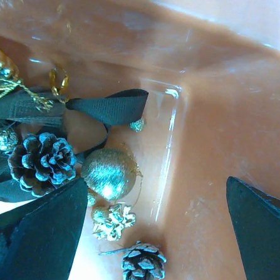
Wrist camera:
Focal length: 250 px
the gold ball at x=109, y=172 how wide 3.9 centimetres
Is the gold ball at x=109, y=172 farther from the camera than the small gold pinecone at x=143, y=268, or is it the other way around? the small gold pinecone
